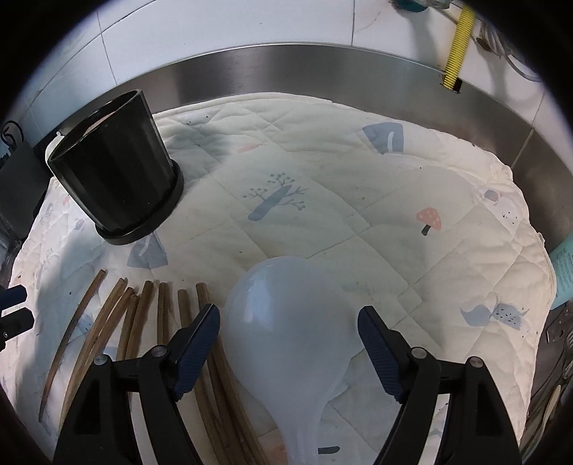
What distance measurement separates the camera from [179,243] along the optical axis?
0.542 feet

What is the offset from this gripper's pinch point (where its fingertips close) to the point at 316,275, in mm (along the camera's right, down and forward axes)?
(18, -18, 13)

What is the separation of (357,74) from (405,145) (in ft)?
0.304

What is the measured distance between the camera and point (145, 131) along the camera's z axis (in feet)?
0.426

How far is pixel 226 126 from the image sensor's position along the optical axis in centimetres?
22.4

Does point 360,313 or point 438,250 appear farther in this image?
point 438,250

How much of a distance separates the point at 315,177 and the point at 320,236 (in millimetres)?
64

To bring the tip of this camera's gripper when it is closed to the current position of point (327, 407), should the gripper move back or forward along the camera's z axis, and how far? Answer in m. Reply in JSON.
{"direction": "back", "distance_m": 0.027}

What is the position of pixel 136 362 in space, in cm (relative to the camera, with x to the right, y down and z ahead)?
(-6.0, 4.6, 6.3)

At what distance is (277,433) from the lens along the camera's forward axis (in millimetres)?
94

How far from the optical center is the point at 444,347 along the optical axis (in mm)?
111

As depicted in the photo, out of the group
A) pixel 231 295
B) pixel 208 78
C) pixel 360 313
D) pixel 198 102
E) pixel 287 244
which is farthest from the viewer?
pixel 198 102

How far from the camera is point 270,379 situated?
10.9 cm

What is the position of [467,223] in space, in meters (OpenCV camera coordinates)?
(0.173, -0.022, 0.158)

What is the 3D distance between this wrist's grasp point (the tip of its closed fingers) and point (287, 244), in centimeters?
4.9

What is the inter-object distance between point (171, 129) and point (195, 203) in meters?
0.144

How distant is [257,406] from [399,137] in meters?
0.264

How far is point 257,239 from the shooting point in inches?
6.41

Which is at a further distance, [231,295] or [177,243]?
[177,243]

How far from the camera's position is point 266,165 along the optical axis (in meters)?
0.206

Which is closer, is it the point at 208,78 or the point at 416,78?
the point at 416,78

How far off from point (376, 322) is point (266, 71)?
249mm

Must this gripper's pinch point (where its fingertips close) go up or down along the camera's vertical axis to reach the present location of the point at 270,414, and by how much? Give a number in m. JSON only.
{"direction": "down", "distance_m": 0.062}

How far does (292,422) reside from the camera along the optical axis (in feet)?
0.317

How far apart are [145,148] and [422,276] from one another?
0.774ft

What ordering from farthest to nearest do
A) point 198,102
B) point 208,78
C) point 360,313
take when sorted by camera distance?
point 198,102 > point 208,78 > point 360,313

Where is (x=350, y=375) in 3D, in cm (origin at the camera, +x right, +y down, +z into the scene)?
(3.7, 7.7, 11.2)
